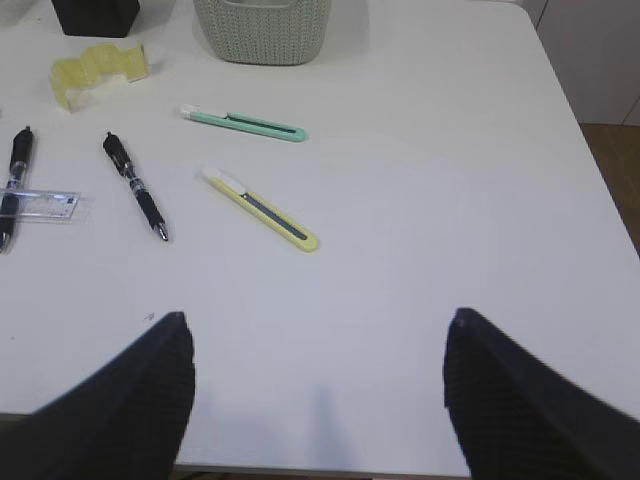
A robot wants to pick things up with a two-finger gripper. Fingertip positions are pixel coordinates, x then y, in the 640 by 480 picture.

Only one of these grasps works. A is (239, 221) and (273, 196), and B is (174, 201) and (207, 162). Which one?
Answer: A

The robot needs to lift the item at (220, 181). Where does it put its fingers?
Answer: [[243, 222], [273, 197]]

